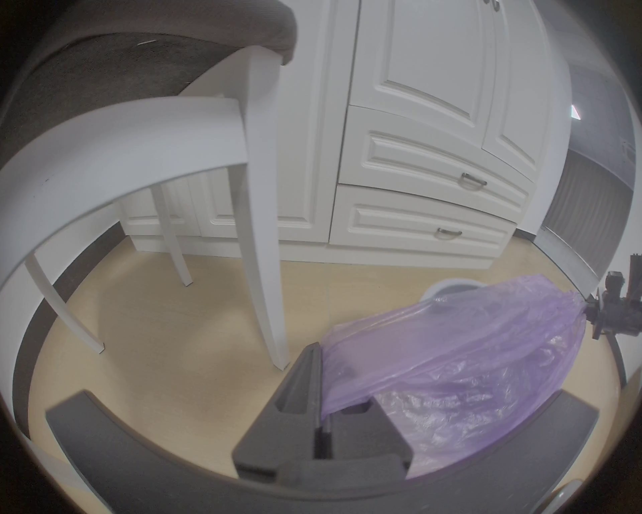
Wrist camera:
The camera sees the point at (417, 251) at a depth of 21.7 in.
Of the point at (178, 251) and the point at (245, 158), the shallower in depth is the point at (245, 158).
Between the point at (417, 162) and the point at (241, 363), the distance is 23.8 in.
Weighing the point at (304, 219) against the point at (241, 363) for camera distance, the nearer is the point at (241, 363).
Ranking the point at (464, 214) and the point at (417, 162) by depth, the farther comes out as the point at (464, 214).
